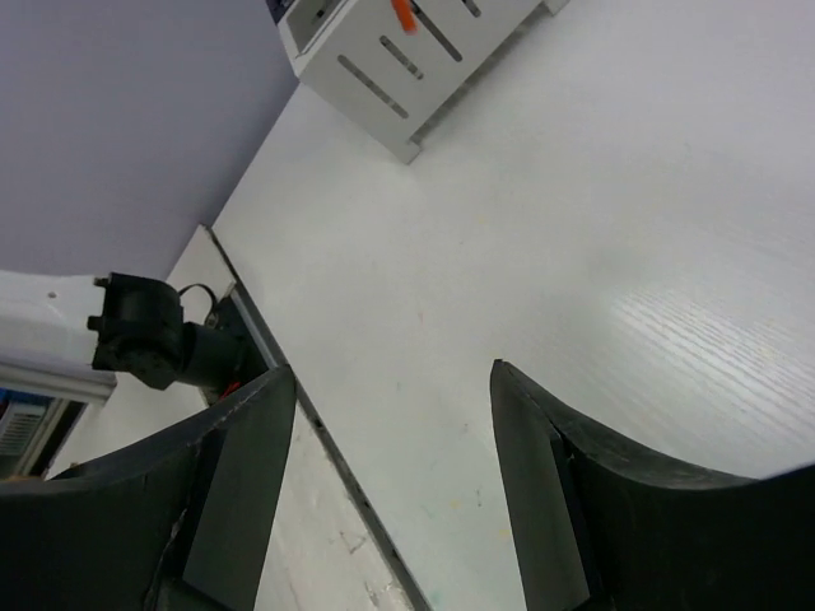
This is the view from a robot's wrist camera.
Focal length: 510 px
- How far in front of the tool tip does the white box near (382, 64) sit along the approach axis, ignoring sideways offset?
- 30.5 cm
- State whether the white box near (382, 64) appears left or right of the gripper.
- Left
